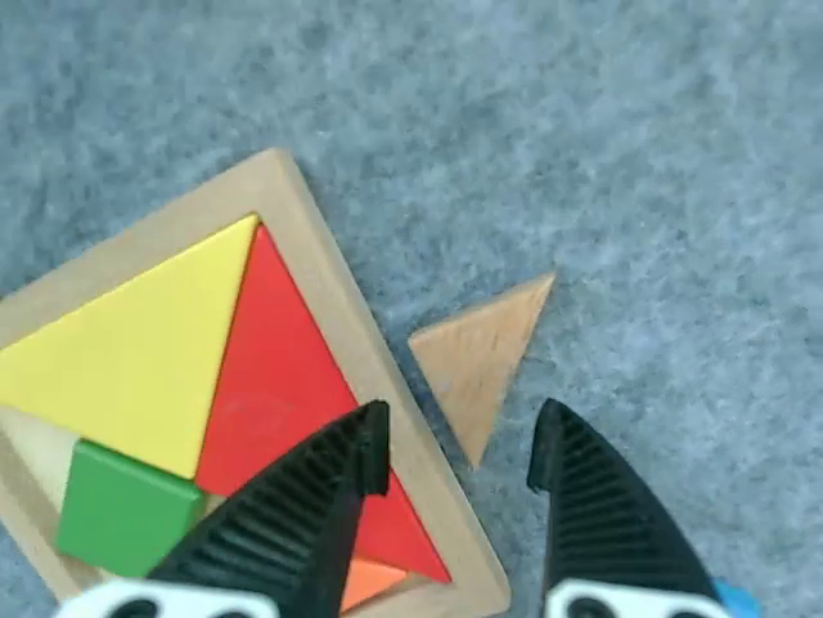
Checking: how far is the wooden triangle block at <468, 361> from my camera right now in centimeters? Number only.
12.8
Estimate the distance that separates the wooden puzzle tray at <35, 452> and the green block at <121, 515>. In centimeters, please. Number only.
3.2
